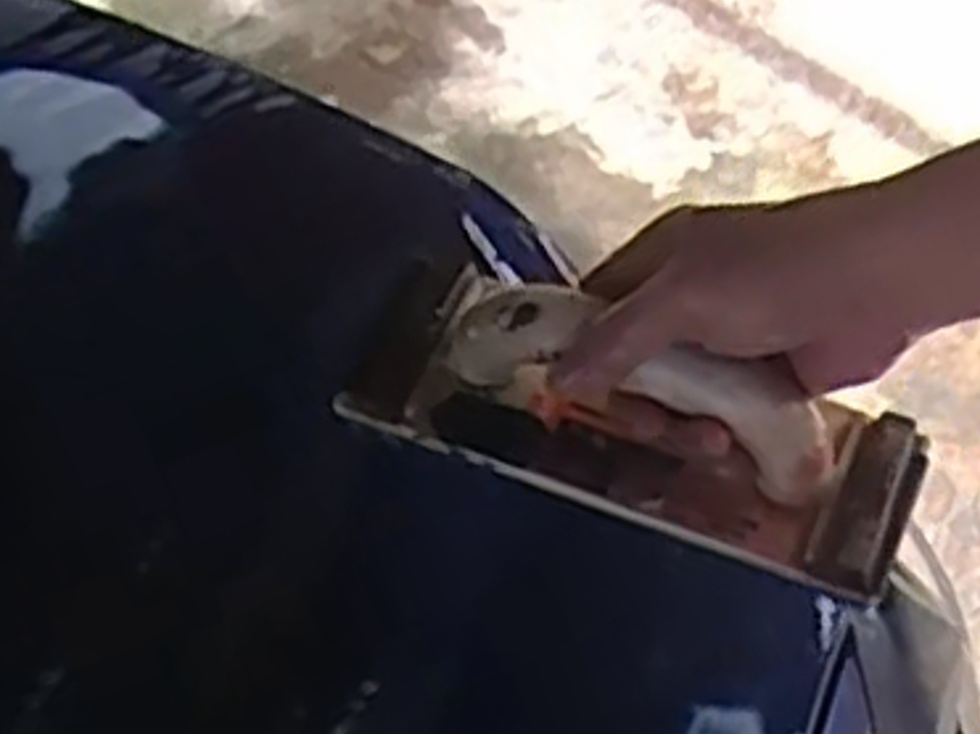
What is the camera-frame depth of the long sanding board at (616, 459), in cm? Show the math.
Opposite edges: (383, 325), (911, 519)
Actual size across the view ≈ 21.5 cm
Apparent size = √((911 - 383)² + (519 - 325)²) = 563 px
Focal length ≈ 1500 px
Distance = focal length · actual size / apparent size = 1500 · 21.5 / 563 = 57.3 cm
